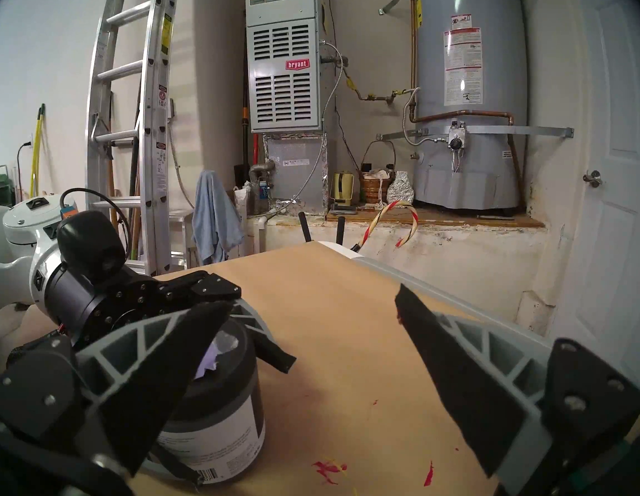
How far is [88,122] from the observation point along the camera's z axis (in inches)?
40.12

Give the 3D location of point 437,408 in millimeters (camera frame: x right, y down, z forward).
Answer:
(88, 120, 191)

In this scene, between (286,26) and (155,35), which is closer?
(155,35)

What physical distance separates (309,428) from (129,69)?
1.472 metres

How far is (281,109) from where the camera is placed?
124.5 cm

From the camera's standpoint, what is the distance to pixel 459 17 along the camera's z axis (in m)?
1.096

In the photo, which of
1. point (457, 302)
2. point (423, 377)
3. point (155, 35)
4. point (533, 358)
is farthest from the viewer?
point (155, 35)

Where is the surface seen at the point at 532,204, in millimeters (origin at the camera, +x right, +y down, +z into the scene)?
(1173, -229, 1356)

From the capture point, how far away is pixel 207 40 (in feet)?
4.115

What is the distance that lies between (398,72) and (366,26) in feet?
1.321

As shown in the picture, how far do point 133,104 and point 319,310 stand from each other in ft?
5.428

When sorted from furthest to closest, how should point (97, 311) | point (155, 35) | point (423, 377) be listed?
point (155, 35) → point (423, 377) → point (97, 311)

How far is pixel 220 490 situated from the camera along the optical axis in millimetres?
133

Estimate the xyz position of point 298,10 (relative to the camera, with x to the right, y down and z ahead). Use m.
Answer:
(-0.096, -1.099, 1.075)

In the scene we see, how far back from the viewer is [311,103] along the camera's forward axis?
1.215m

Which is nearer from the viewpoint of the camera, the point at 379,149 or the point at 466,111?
the point at 466,111

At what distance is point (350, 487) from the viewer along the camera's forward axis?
140 mm

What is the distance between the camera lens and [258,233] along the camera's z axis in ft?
4.720

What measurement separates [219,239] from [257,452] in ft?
3.713

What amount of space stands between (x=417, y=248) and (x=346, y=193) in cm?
51.1

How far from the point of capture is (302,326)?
0.932 feet

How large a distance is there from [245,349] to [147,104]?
1252 millimetres

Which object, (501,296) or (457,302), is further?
(501,296)
